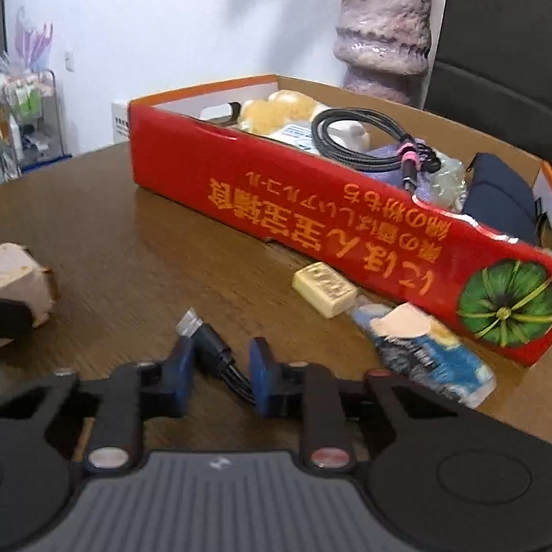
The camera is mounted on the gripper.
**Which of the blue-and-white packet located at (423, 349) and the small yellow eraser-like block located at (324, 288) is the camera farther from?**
The small yellow eraser-like block is the farther one.

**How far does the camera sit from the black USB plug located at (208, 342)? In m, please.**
Roughly 0.160 metres from the viewpoint.

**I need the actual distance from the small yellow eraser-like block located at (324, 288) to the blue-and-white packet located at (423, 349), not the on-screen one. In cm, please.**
Around 6.3 centimetres.

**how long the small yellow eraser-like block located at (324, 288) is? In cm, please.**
Estimated 3.6 centimetres.

